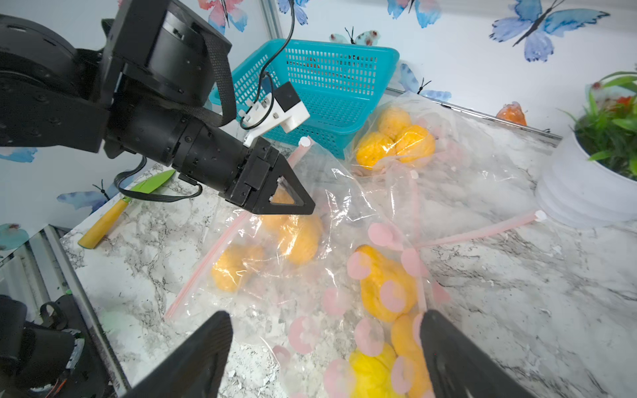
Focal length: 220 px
Input: If I'm looking through this camera, how far away is the spot at (283, 326) in centimetres?
Output: 31.4
Input: I'd like the distance from the camera to the spot at (144, 319). (in centimetres)
Output: 34.8
Input: what is distance of the spot at (573, 166) to the camera
(in centimetres)
Output: 28.3
Input: Does the spot at (167, 364) fall at a range of less than 10 cm from the camera? Answer yes or no.
Output: Yes
Input: Estimate depth: the spot at (56, 167). (in centimetres)
Output: 45.6
Input: Camera distance of the spot at (371, 67) in centimetres?
Output: 50.2
